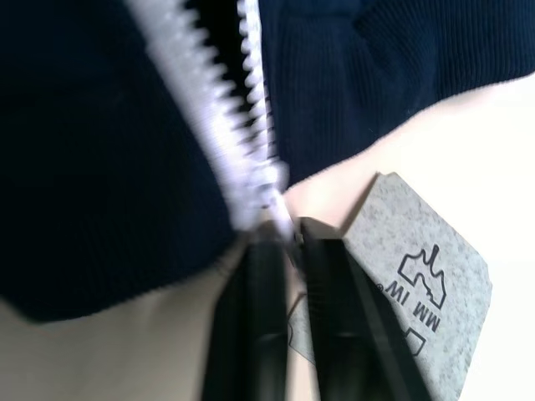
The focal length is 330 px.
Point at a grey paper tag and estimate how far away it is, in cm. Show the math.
Pixel: (428, 271)
Edge pixels: (375, 183), (472, 353)
Span in the image = √((472 - 375)² + (353 - 183)²) = 196 px
Real span ≈ 7.7 cm
Depth = focal length · real span / span in the image = 330 · 7.7 / 196 = 13.0 cm
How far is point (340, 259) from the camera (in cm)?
7.4
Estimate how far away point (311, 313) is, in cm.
6.8
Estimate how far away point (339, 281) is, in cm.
6.9
